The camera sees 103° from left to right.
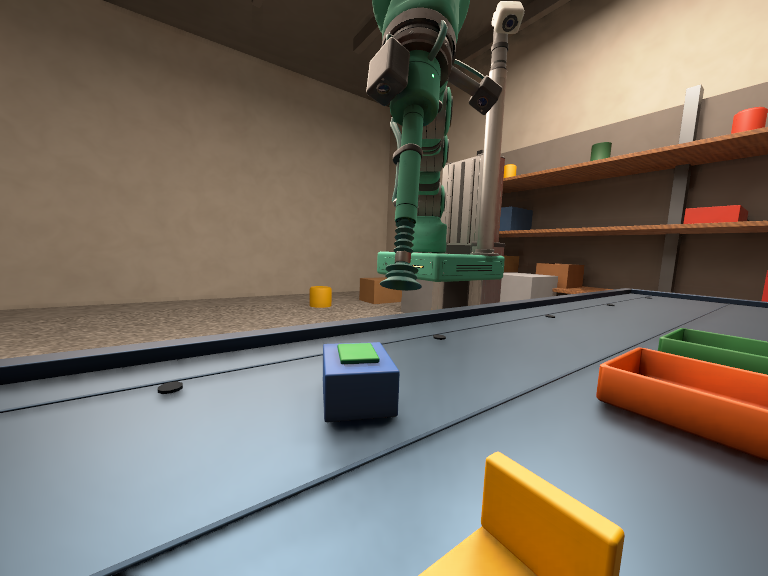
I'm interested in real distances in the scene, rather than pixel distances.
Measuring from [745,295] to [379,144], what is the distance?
6.32 m

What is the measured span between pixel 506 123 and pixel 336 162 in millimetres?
3345

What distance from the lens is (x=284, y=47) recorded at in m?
5.03

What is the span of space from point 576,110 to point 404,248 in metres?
4.94

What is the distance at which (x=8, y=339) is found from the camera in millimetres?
2822

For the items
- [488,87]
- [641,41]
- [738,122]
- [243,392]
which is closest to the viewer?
[243,392]

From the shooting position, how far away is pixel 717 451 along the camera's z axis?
22.1cm

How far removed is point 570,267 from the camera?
3393mm

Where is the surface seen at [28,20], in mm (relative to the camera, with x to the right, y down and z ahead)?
(-4450, -3349, 3826)

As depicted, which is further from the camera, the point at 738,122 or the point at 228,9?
the point at 228,9

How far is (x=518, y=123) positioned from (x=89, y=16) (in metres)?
6.11

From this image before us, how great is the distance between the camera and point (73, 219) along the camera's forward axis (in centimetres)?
425.9

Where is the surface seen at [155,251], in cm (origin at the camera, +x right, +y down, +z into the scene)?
(-360.9, -57.6, 482.7)

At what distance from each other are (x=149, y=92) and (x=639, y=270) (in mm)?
6950

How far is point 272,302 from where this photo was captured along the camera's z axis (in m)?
5.20

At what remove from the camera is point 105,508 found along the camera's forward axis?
0.16 metres

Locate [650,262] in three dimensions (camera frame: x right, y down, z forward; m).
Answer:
(2.814, -0.269, 3.227)

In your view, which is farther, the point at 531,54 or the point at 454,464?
the point at 531,54

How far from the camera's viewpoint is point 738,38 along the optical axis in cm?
279.4

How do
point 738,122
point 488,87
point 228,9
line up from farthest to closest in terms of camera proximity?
point 228,9
point 738,122
point 488,87

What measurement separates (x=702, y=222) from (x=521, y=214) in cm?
179.6

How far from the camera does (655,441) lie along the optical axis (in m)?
0.23

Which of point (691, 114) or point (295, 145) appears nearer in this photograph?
point (691, 114)
